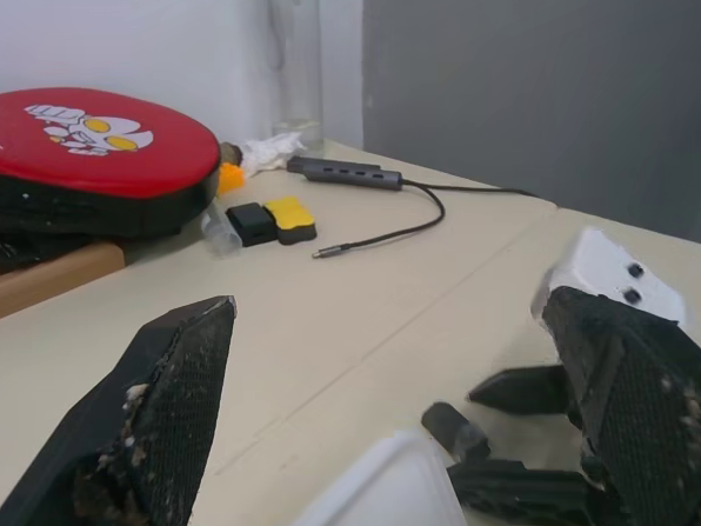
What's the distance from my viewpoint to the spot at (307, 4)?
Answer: About 23.9 inches
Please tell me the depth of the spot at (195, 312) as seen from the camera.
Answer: About 3.4 inches
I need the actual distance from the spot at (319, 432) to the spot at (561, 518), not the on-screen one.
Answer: About 5.2 inches
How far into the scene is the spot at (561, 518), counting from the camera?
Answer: About 7.3 inches
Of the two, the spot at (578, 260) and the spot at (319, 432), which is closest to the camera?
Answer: The spot at (578, 260)
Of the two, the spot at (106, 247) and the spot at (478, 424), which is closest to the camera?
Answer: The spot at (478, 424)
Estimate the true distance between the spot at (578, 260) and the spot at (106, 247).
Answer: About 15.9 inches
